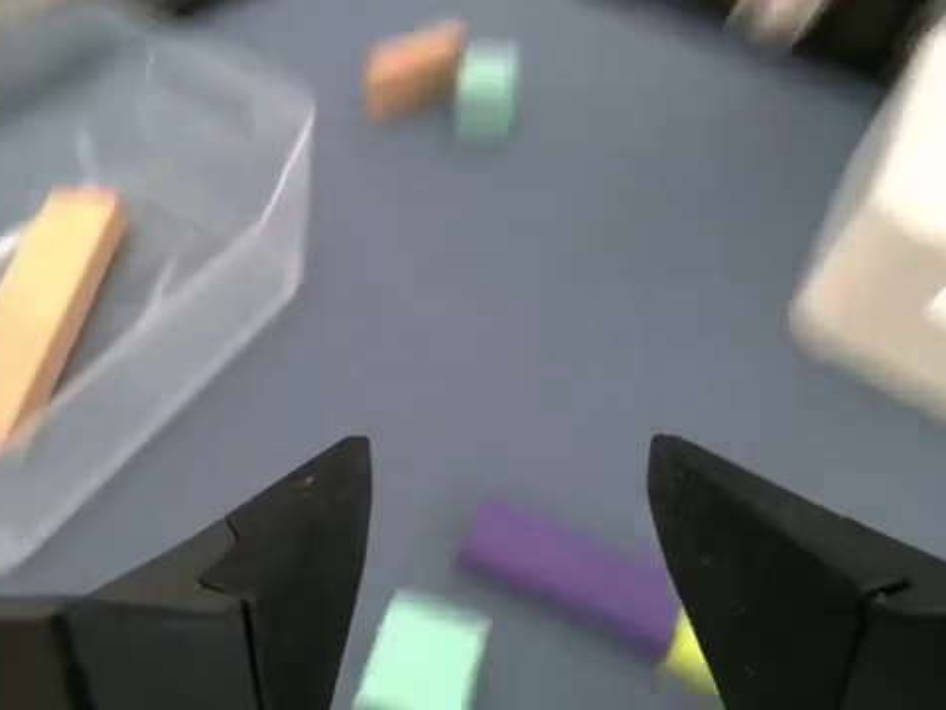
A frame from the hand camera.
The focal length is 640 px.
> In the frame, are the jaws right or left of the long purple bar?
Left
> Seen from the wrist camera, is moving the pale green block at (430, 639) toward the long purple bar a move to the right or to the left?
Right
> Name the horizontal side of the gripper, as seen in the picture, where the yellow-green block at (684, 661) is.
Right
